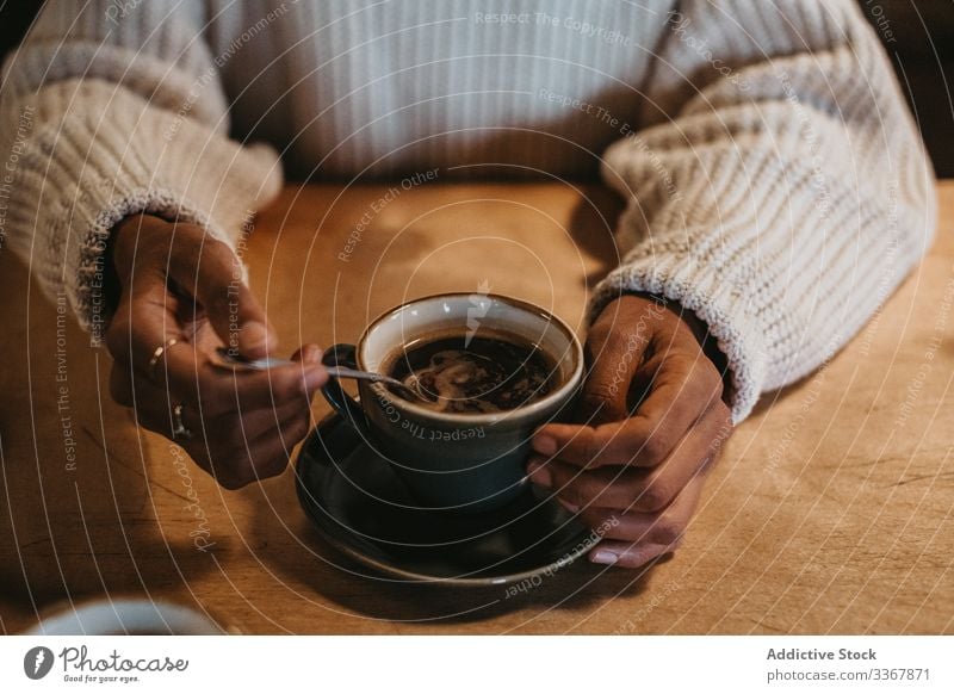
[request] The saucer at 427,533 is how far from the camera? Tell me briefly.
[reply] That's 47.4 centimeters.
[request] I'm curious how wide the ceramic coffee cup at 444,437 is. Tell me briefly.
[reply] Around 9.2 centimeters, I'd say.
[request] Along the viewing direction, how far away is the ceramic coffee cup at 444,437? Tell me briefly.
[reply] It's 44.3 centimeters away.
